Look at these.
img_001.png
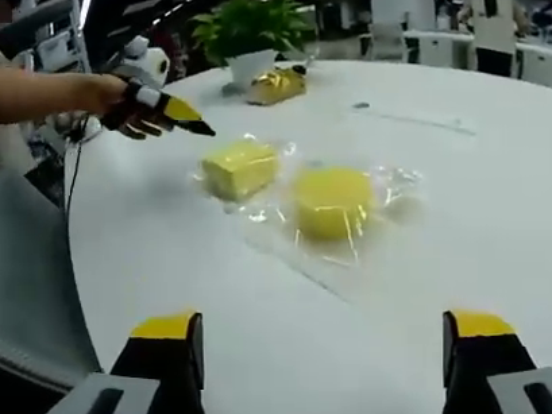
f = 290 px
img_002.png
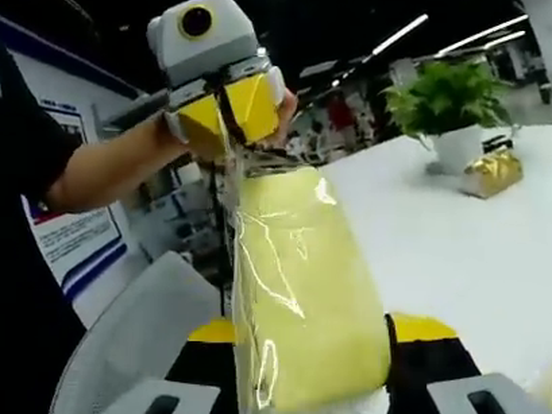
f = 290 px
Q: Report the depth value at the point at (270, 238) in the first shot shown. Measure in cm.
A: 28.3 centimetres
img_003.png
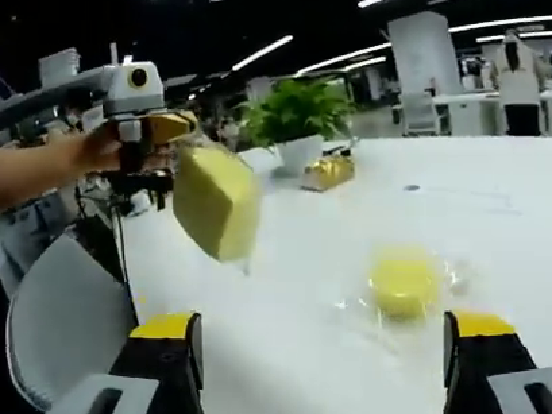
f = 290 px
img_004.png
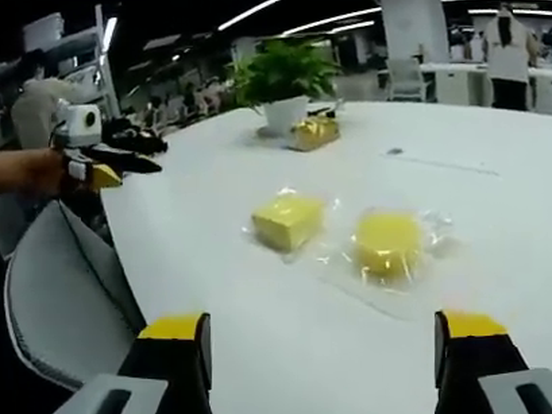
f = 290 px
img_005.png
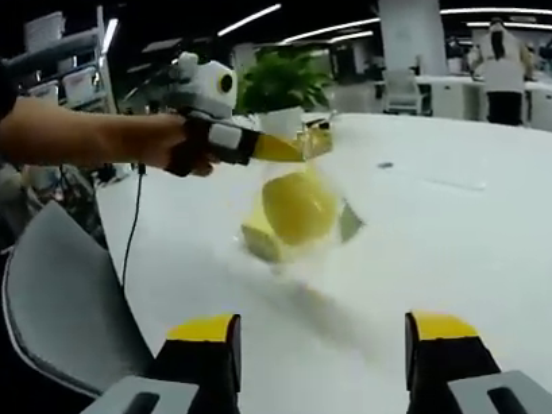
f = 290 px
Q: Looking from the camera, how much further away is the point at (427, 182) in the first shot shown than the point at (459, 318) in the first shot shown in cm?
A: 21.4 centimetres
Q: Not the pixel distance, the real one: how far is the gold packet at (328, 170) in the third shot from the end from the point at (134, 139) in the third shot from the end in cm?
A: 56.0 centimetres
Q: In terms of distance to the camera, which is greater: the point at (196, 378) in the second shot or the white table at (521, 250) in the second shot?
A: the white table at (521, 250) in the second shot
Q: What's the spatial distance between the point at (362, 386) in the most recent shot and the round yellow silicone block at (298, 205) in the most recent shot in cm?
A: 17.8 centimetres
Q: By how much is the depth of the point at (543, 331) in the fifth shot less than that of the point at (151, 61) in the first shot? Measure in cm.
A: 19.4 centimetres
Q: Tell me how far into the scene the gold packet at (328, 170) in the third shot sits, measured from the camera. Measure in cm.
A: 74.4 centimetres
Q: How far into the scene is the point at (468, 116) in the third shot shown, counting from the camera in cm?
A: 240.2 centimetres
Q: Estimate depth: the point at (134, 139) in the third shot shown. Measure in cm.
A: 26.4 centimetres
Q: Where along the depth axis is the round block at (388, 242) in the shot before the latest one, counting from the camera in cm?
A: 29.4 centimetres
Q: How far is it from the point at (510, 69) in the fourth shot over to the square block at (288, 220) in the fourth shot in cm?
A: 258.1 centimetres
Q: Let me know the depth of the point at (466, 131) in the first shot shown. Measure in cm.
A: 38.1 centimetres
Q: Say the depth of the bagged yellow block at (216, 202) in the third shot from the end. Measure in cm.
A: 21.4 centimetres
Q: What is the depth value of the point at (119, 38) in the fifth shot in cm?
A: 400.6 centimetres
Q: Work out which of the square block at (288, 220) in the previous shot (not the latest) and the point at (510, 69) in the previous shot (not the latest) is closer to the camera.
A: the square block at (288, 220) in the previous shot (not the latest)
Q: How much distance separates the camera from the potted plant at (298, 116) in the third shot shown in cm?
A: 86.0 centimetres
